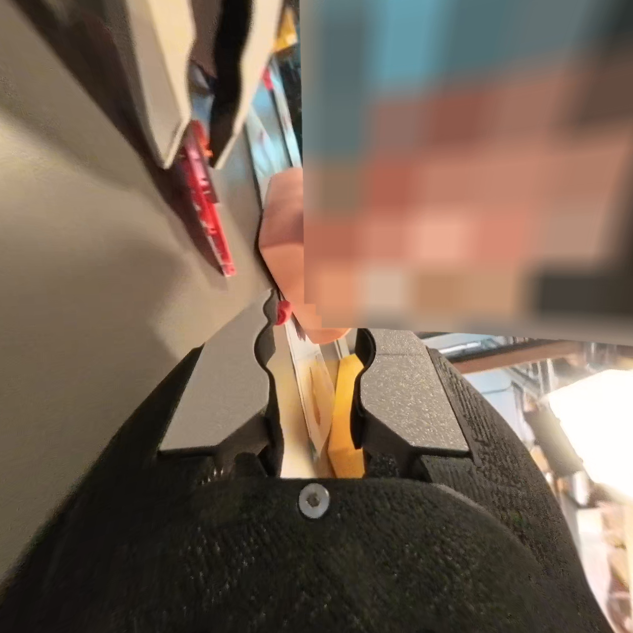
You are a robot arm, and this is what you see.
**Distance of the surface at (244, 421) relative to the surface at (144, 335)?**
About 59 millimeters.

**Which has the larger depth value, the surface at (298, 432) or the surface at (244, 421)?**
The surface at (298, 432).

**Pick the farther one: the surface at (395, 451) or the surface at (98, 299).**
The surface at (98, 299).

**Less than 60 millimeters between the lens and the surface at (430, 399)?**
Nope.

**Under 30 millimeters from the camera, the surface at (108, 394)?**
Nope.

